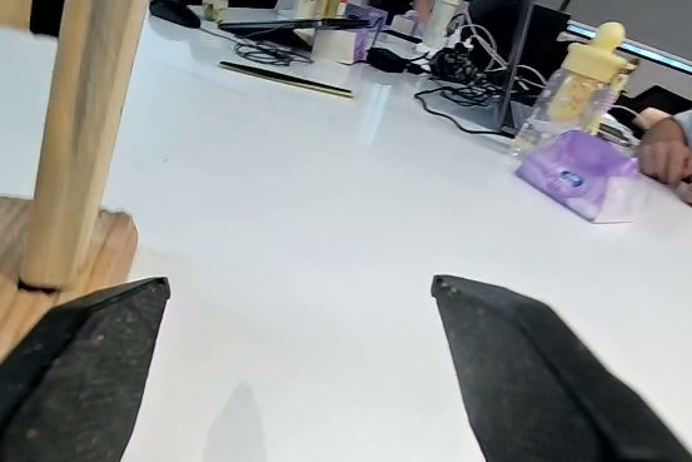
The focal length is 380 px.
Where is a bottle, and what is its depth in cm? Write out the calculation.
Location: (571, 82)
Opposite edges: (550, 76), (606, 111)
Apparent size = √((606 - 550)² + (111 - 76)²) = 66 px
Real size ≈ 8.3 cm
Distance from the camera = focal length × real size / apparent size = 380 × 8.3 / 66 = 47.8 cm
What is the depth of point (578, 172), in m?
0.42
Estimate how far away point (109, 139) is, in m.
0.13
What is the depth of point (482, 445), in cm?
7.9
